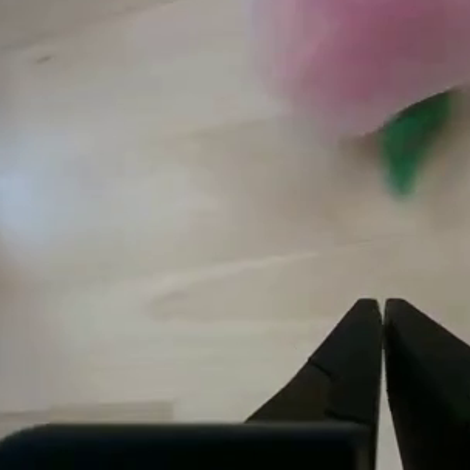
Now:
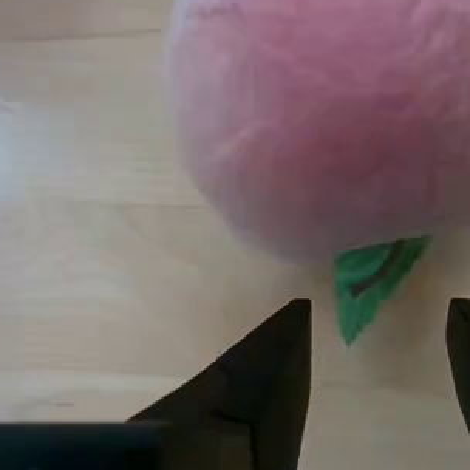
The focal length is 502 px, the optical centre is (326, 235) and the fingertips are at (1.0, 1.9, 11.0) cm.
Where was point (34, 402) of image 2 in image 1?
[163, 298]
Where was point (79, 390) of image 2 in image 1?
[192, 282]
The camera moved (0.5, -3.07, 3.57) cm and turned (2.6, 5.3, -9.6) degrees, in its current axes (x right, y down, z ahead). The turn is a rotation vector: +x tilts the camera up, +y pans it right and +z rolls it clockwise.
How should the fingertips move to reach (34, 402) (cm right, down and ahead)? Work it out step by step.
Match in image 1: (163, 298)
Lens distortion: small
Without the rotation = (163, 298) rotated by (-2.6, -5.3, 9.6) degrees = (98, 291)
Shift in y = 291 − 402 = -111 px
Pixels from centre = 291 − 235 = 56 px
Depth = (focal length × move down − pixels from centre × move ahead) ÷ shift = (502 × (-3.07) − 56 × 3.57) ÷ (-111) = (-1541.14 − 199.92) ÷ (-111) = -1741.06 ÷ (-111) = 15.7 cm
Right of the camera = (x − centre x) × depth ÷ focal length = (34 − 326) × 15.7 ÷ 502 = -9.1 cm
Down from the camera = (y − centre y) × depth ÷ focal length = (402 − 235) × 15.7 ÷ 502 = 5.2 cm
Offset = (right, down, depth) − fingertips = (-9.1, 5.2, 15.7) − (1.0, 1.9, 11.0) = (-10.1, 3.3, 4.7) cm
Between the fingers? no
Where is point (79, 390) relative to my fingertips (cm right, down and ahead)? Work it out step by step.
Match in image 1: (192, 282)
Lens distortion: small
Without the rotation = (192, 282) rotated by (-2.6, -5.3, 9.6) degrees = (132, 279)
Shift in y = 279 − 390 = -111 px
Pixels from centre = 279 − 235 = 44 px
Depth = (focal length × move down − pixels from centre × move ahead) ÷ shift = (502 × (-3.07) − 44 × 3.57) ÷ (-111) = (-1541.14 − 157.08) ÷ (-111) = -1698.22 ÷ (-111) = 15.3 cm
Right of the camera = (x − centre x) × depth ÷ focal length = (79 − 326) × 15.3 ÷ 502 = -7.5 cm
Down from the camera = (y − centre y) × depth ÷ focal length = (390 − 235) × 15.3 ÷ 502 = 4.7 cm
Offset = (right, down, depth) − fingertips = (-7.5, 4.7, 15.3) − (1.0, 1.9, 11.0) = (-8.5, 2.8, 4.3) cm
Between the fingers? no
